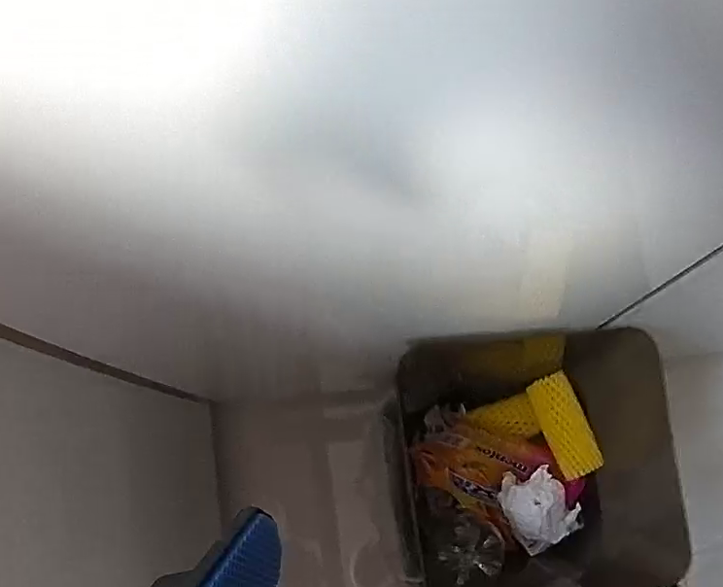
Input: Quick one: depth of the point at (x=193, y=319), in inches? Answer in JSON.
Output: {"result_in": 13.0}
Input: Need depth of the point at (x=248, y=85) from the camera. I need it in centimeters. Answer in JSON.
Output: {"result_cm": 12.9}
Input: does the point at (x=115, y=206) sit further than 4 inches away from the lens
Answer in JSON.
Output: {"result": true}
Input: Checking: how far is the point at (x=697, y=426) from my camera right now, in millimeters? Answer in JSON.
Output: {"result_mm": 702}
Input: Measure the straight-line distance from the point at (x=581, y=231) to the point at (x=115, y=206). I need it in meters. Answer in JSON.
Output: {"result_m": 0.177}
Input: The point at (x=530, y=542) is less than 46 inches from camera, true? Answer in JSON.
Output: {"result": true}
